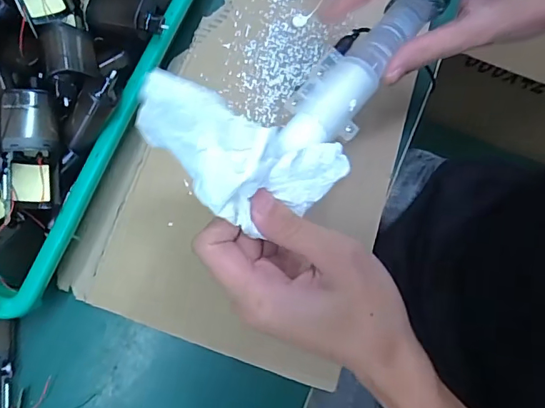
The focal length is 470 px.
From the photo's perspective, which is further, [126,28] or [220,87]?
[220,87]

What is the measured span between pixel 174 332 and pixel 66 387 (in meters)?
0.084

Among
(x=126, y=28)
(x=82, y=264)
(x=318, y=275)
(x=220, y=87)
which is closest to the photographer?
(x=318, y=275)

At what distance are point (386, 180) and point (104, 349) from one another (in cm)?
25.6

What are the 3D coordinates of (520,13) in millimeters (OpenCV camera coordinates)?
(143, -111, 273)

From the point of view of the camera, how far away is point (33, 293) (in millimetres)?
296

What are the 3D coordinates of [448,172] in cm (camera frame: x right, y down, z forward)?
(17.7, -3.4, 49.0)

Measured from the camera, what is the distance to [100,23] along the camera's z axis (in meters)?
0.322

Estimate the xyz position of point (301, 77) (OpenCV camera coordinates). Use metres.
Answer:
(0.025, -0.112, 0.404)

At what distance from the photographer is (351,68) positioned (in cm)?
28.3

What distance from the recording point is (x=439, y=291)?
1.385 feet

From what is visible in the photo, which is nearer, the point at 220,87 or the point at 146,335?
the point at 146,335

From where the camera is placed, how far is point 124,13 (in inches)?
12.63

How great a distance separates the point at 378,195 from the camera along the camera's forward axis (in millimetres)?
399

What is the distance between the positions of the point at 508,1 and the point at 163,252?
0.930 ft

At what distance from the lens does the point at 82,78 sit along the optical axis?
29.8cm

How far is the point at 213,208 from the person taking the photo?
0.754 ft

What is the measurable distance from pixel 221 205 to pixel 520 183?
323mm

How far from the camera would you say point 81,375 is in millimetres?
342

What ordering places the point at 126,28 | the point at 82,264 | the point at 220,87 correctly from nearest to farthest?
1. the point at 126,28
2. the point at 82,264
3. the point at 220,87

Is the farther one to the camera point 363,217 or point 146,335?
point 363,217

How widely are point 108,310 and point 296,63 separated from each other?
25.5 centimetres

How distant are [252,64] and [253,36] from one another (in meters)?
0.028
